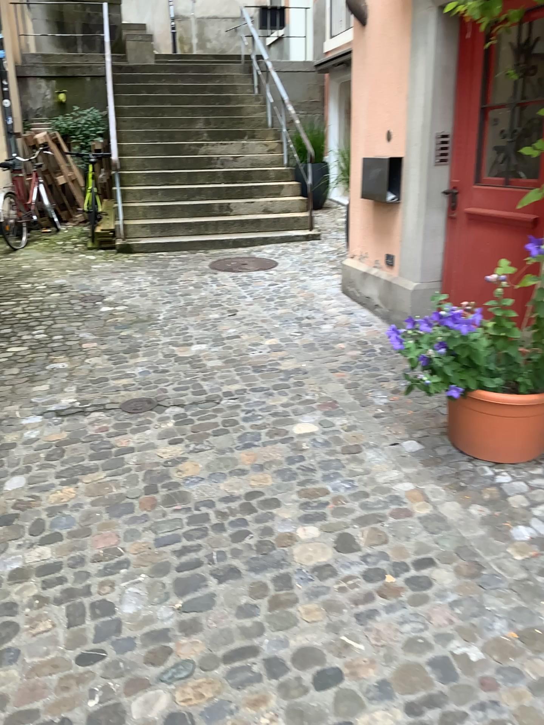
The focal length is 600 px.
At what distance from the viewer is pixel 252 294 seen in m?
4.97

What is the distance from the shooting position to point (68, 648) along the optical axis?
1.82 m

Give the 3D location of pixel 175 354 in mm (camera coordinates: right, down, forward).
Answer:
(-608, -3, 3850)

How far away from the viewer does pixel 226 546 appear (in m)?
2.20

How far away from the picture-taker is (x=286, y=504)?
7.95 feet

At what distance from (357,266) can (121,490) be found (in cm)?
281

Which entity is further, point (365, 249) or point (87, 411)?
point (365, 249)

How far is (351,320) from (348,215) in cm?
86

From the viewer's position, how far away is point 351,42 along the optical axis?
4250 millimetres

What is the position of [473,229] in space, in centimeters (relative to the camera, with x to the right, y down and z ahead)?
(121, -75, 360)

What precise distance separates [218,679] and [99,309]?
3499mm

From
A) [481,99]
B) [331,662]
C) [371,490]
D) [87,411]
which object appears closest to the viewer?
[331,662]

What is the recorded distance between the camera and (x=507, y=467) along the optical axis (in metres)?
2.62

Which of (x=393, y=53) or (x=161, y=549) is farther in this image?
(x=393, y=53)

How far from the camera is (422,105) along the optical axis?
12.0 ft

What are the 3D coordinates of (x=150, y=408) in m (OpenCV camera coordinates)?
(-0.64, 0.28, 3.19)

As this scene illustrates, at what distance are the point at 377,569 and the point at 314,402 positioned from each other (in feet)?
4.07

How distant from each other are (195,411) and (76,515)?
3.01ft

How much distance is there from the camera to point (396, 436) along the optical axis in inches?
113

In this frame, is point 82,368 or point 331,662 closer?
point 331,662

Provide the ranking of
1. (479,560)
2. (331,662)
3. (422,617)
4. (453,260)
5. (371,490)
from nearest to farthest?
1. (331,662)
2. (422,617)
3. (479,560)
4. (371,490)
5. (453,260)

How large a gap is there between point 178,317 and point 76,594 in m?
2.72

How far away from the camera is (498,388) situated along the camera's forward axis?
2.51m
